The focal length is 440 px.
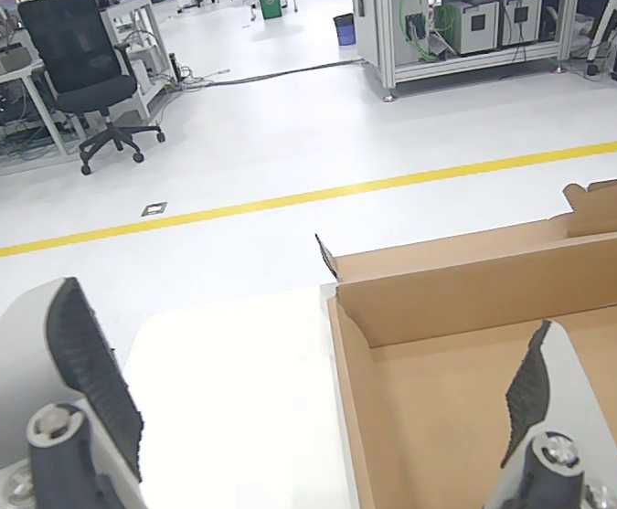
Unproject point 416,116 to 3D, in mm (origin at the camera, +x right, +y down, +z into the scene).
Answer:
(638, -812, 2666)

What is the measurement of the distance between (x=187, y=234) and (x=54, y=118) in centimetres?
210.5

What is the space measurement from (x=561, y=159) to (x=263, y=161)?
150.7cm

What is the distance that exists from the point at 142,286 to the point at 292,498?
5.323 feet

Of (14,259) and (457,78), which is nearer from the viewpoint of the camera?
(14,259)

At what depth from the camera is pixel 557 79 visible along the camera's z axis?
2.822m

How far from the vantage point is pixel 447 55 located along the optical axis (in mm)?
2930

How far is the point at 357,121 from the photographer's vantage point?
275.6cm

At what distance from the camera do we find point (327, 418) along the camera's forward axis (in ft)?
1.172

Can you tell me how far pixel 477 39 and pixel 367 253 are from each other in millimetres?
2709

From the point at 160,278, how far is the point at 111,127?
64.74 inches

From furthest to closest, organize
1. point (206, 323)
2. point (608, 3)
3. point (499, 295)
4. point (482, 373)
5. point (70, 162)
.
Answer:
point (70, 162)
point (608, 3)
point (206, 323)
point (499, 295)
point (482, 373)

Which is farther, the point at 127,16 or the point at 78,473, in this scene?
the point at 127,16

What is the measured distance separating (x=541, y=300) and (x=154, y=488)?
366 millimetres

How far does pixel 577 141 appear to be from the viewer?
215.2cm

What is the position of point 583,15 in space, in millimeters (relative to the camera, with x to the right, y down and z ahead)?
(1884, -1644, 3056)

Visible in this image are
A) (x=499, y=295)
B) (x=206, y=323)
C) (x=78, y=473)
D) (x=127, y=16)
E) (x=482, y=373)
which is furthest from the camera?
(x=127, y=16)

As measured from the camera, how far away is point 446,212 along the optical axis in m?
1.842

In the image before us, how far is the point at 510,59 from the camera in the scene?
2.830 m

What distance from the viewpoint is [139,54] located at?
138.57 inches

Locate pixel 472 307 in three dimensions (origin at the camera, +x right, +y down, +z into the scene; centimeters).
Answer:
(14.7, 4.7, 38.8)

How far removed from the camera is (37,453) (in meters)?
0.074
